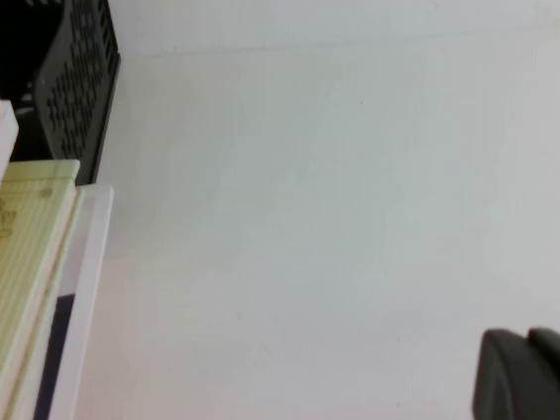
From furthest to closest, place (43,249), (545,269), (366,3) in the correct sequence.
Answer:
1. (366,3)
2. (545,269)
3. (43,249)

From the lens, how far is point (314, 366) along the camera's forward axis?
291 mm

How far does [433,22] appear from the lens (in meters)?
0.558

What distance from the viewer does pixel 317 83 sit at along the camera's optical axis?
1.657ft

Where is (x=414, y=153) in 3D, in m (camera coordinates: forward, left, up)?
(0.424, -0.095, 0.040)

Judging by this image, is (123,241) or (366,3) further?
(366,3)

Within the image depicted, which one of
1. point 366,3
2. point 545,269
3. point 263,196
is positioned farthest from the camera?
point 366,3

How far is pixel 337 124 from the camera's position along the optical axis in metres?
0.456

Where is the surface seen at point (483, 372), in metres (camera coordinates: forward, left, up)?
(0.114, -0.038, -0.031)

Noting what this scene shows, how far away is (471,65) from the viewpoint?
519 millimetres

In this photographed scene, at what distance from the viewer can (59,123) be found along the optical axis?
34.1 centimetres

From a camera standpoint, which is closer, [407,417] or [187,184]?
[407,417]

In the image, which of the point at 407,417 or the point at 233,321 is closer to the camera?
the point at 407,417

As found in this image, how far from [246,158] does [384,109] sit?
4.78 inches

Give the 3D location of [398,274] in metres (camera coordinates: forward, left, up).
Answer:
(0.335, -0.066, -0.036)

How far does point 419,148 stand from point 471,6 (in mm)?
203

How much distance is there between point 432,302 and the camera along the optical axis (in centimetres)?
31.9

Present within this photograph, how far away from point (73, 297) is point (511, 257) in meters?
0.236

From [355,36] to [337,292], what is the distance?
1.030 ft

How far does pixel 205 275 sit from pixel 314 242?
6.8cm

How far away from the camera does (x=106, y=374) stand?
0.291 meters

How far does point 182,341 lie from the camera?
30.5cm

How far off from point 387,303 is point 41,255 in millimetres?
174
